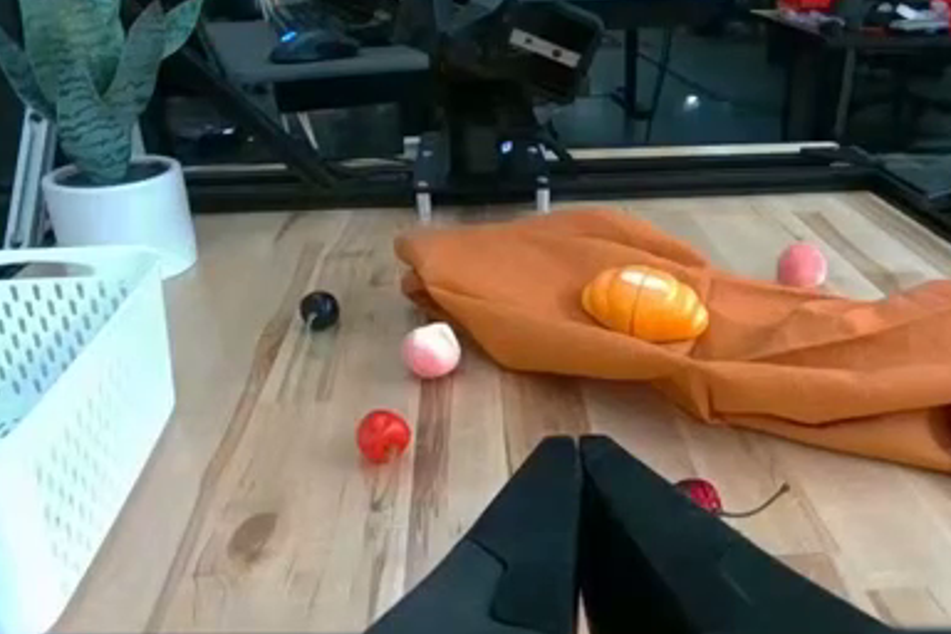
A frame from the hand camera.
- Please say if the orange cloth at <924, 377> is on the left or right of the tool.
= right
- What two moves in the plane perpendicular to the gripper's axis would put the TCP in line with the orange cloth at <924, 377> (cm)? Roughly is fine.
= right 19 / down 10
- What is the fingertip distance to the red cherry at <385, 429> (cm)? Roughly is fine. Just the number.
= 28
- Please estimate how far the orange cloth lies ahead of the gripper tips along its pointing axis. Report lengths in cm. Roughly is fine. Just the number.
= 25
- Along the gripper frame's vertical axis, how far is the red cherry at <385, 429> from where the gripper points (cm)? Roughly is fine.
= down 12
